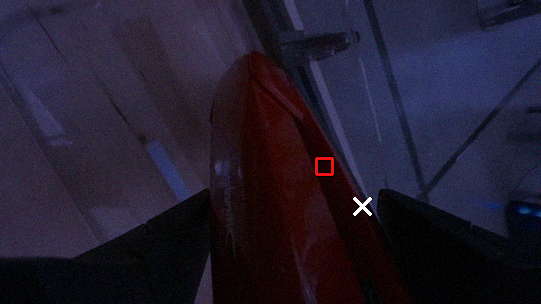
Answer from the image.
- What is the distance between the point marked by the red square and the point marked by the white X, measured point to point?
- About 0.7 in.
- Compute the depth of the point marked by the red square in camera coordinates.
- Close to 3.5 in.
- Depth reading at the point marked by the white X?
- Estimated at 3.2 in.
